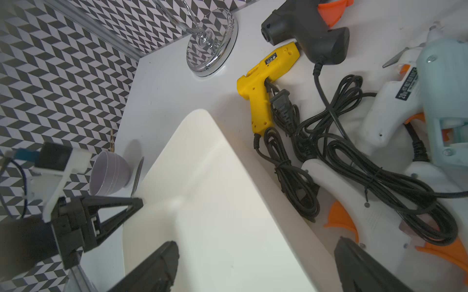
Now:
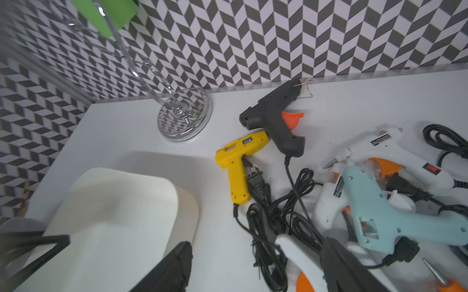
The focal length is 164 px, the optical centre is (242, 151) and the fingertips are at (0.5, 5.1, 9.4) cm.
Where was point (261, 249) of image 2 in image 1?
[285, 176]
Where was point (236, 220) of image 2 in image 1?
[257, 150]
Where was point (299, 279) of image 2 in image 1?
[333, 207]
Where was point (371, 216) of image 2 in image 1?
[464, 117]
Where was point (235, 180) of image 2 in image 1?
[255, 108]
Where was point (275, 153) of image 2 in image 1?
[309, 68]
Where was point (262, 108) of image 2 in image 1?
[290, 5]
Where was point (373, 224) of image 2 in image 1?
[466, 130]
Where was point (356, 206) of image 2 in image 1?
[437, 102]
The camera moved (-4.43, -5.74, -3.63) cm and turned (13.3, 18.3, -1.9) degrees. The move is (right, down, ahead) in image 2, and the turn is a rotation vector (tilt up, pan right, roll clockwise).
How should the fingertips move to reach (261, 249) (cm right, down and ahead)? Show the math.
Same point in image 1: (285, 176)
Lens distortion: small, but non-square pixels can throw off triangulation
Depth by eye ~ 24.1 cm
Right of the camera ~ 2.9 cm
Down from the camera ~ 13.6 cm
Offset = (right, down, depth) - fingertips = (2.9, 13.6, 24.1) - (0.5, 5.1, 9.4) = (2.4, 8.5, 14.7) cm
Between the fingers? no
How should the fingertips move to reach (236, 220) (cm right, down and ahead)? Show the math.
Same point in image 1: (257, 150)
Lens distortion: small, but non-square pixels can throw off triangulation
Depth by eye ~ 27.0 cm
Right of the camera ~ -0.9 cm
Down from the camera ~ 10.6 cm
Offset = (right, down, depth) - fingertips = (-0.9, 10.6, 27.0) - (0.5, 5.1, 9.4) = (-1.4, 5.5, 17.6) cm
Between the fingers? no
